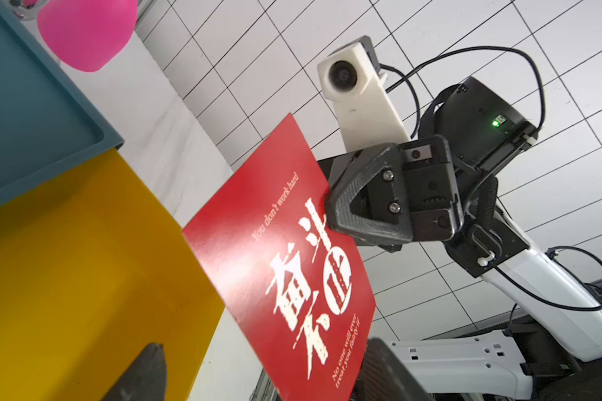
How far across, left or right, is the red rectangular postcard from the jaws?
1.2 cm to the right

How far forward is the red rectangular postcard, measured from the fingertips along where the gripper points?
about 4.4 cm

